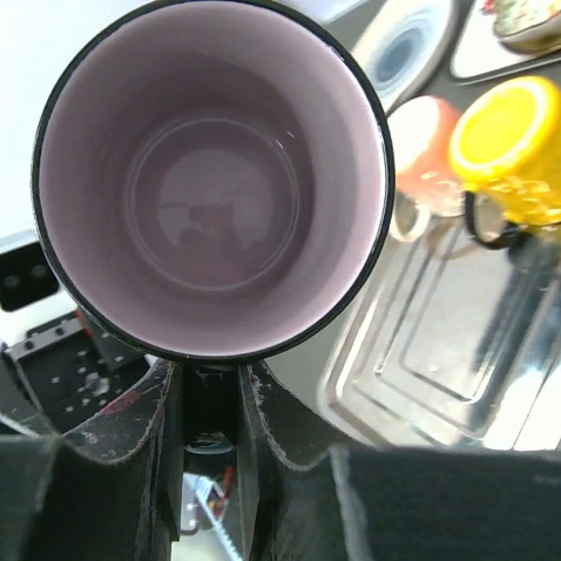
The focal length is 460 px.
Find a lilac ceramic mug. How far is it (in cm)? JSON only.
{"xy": [211, 178], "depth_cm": 13.8}
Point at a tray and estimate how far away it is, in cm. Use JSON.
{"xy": [467, 345], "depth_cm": 39.2}
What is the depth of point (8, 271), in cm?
28.1
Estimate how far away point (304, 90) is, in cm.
11.1
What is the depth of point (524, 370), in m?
0.345
